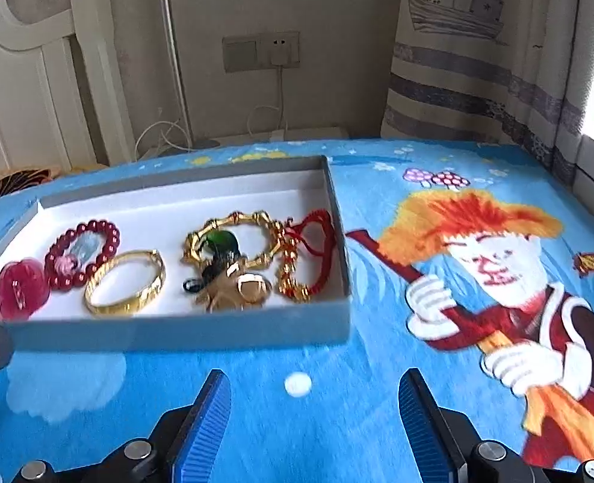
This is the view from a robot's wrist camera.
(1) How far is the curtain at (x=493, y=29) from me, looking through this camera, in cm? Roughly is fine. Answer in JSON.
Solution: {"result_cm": 45}
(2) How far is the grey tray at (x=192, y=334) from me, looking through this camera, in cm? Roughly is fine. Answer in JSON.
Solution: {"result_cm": 18}
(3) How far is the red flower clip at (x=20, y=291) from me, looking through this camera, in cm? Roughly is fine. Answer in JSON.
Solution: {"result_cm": 21}
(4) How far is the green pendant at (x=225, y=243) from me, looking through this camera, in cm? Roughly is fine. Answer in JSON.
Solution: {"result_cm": 25}
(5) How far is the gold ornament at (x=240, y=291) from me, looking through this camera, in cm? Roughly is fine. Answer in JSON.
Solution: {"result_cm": 20}
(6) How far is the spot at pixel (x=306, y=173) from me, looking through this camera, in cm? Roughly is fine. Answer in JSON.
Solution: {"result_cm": 31}
